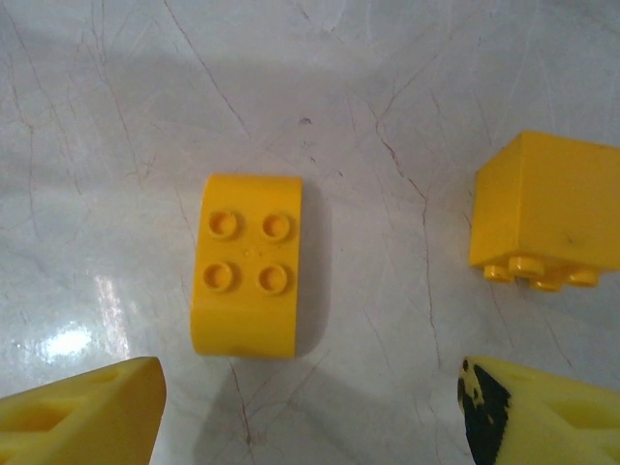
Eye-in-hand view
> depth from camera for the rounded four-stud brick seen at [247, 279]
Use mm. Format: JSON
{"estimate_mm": 114}
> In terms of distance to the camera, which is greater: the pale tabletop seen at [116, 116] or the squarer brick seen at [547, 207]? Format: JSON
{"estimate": "pale tabletop"}
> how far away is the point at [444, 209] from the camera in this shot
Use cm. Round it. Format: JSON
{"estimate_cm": 14}
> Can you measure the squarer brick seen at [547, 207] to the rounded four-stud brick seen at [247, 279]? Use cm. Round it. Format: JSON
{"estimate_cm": 9}
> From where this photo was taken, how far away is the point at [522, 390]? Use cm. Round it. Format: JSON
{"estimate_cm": 7}
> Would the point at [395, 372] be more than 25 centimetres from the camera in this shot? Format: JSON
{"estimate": false}
